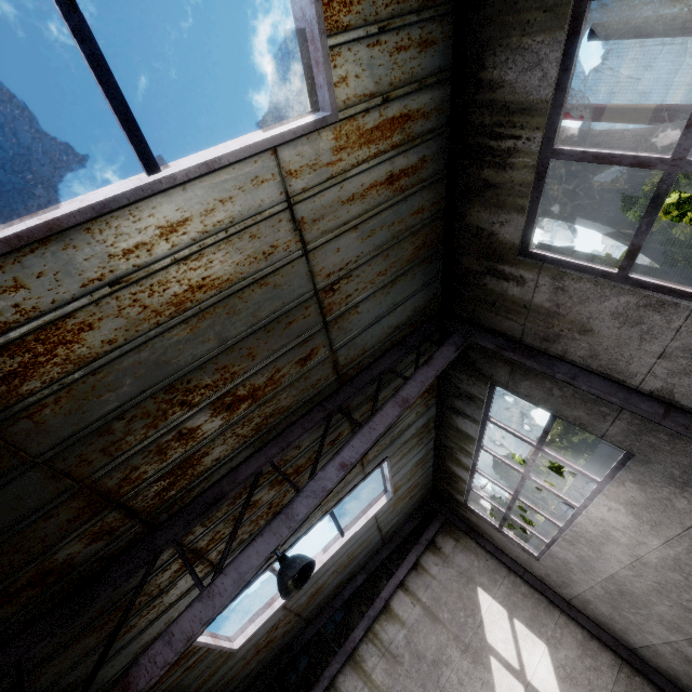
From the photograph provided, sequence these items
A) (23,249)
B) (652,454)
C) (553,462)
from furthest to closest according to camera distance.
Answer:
(553,462)
(652,454)
(23,249)

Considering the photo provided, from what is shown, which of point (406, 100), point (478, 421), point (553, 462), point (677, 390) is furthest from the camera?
point (553, 462)

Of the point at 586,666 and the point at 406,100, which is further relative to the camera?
the point at 586,666

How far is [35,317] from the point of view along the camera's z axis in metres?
2.25

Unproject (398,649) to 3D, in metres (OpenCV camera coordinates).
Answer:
(1.33, 7.70, 8.78)

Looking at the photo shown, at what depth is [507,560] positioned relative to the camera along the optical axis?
959 centimetres

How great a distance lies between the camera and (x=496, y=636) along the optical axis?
28.4 ft

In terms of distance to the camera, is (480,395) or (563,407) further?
(480,395)

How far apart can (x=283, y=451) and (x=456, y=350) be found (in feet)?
9.03

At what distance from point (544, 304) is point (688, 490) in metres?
3.05

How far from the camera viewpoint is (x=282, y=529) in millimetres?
3650

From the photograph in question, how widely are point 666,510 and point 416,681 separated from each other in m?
7.27

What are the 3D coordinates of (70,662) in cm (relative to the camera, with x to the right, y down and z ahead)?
(-320, 368, 402)

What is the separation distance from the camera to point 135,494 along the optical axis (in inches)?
136

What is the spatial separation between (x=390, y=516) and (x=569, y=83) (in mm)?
9367

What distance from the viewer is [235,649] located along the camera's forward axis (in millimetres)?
6812

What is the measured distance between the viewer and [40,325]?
2.29 metres

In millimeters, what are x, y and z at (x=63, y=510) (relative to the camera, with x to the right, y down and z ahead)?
(-2483, 1448, 3039)

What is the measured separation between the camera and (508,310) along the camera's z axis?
15.5 ft

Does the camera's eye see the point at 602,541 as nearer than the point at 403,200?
No

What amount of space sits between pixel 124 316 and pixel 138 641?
4860 millimetres

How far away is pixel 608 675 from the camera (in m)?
7.91

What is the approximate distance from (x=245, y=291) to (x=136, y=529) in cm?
284
